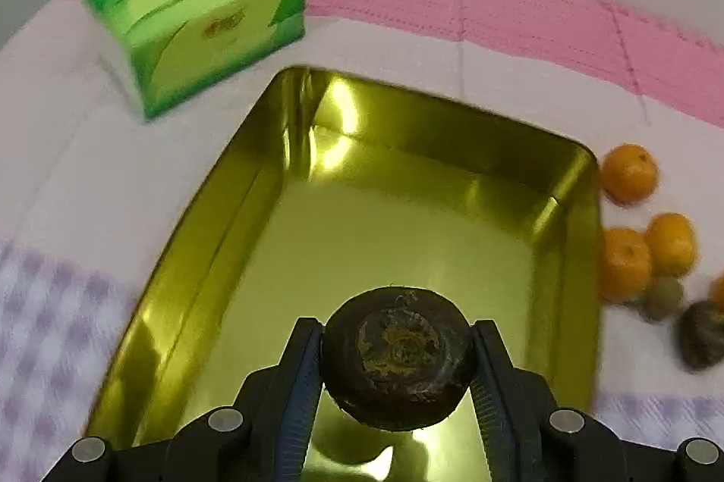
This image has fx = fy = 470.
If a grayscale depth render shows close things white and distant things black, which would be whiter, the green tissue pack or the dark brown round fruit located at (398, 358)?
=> the dark brown round fruit
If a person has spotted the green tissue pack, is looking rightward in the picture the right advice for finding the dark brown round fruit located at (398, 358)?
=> yes
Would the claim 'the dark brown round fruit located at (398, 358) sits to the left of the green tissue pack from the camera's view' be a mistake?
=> yes
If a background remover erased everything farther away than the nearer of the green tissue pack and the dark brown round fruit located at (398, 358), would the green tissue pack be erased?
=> yes
